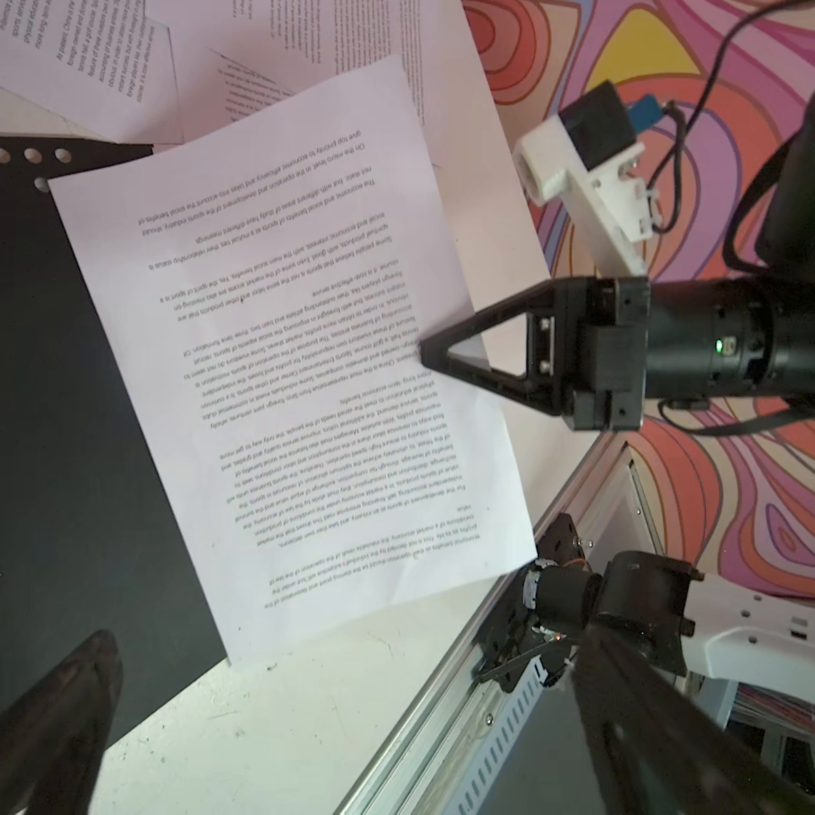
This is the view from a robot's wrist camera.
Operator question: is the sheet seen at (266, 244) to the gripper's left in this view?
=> yes
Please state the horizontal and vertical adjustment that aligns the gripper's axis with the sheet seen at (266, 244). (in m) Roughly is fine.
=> Go 0.04 metres left and 0.04 metres up.
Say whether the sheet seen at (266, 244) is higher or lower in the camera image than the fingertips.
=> The sheet seen at (266, 244) is higher in the camera image.
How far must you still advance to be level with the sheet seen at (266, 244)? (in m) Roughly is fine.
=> That'd be 0.22 metres.
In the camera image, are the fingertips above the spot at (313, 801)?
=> Yes.
